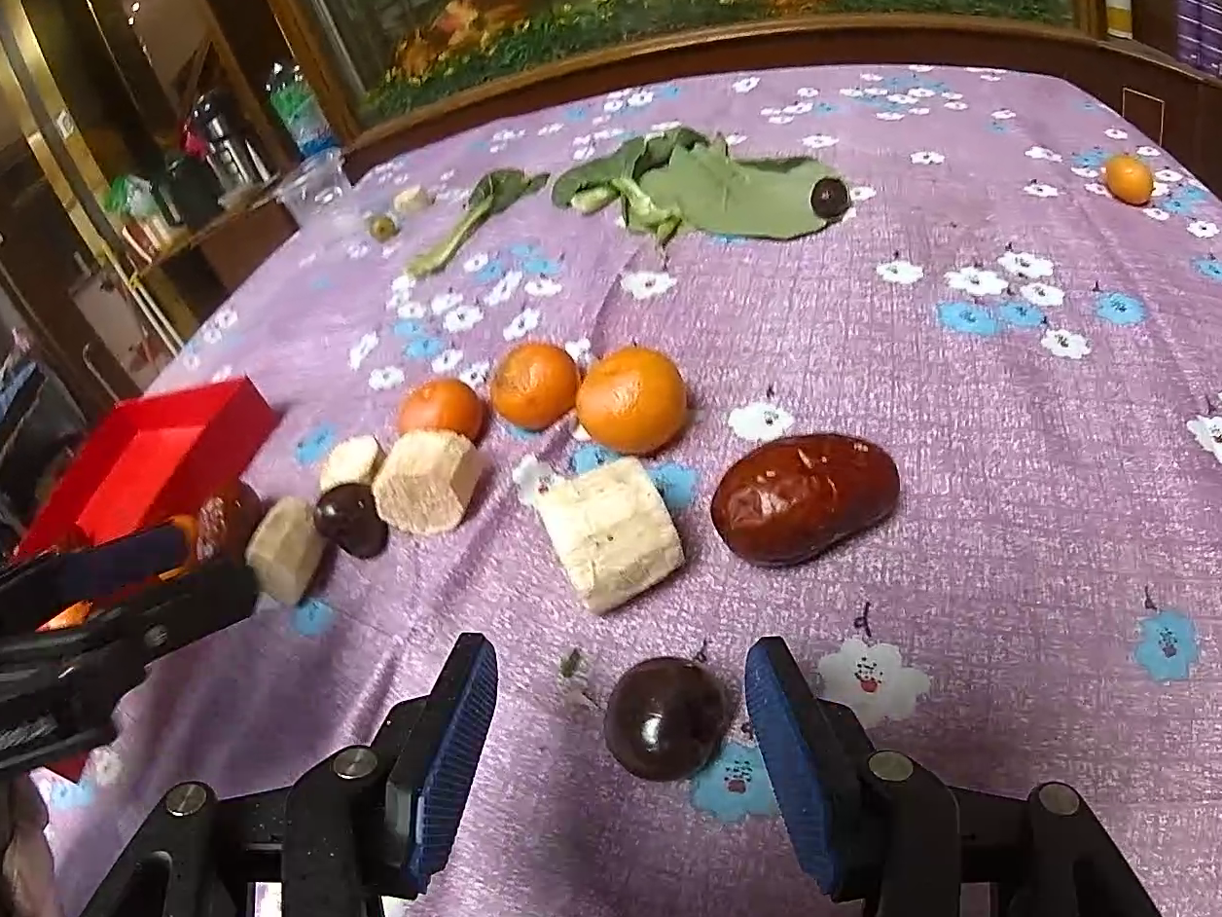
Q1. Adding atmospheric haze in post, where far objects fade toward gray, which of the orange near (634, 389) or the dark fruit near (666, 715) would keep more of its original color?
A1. The dark fruit

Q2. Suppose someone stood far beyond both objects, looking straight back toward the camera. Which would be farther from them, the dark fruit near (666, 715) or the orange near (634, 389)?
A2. The dark fruit

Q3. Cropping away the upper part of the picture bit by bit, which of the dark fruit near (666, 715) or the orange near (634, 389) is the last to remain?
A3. The dark fruit

